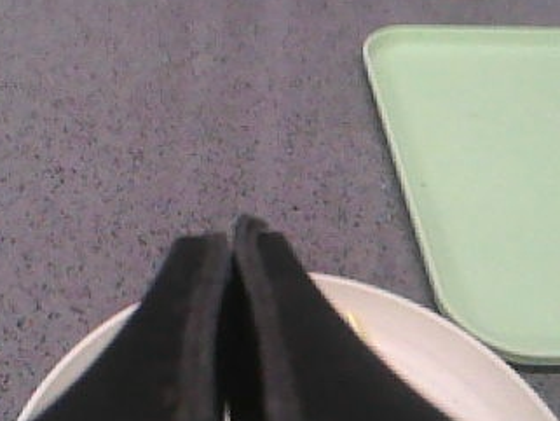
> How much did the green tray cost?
Can't tell from the photo.
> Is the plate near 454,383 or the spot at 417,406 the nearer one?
the spot at 417,406
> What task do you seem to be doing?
Possibly picking something up from a plate.
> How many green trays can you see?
One.
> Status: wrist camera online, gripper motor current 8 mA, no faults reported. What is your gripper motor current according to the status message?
8 mA.
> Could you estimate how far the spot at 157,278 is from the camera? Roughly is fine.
11 cm
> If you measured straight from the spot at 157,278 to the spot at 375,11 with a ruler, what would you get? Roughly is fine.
52 cm
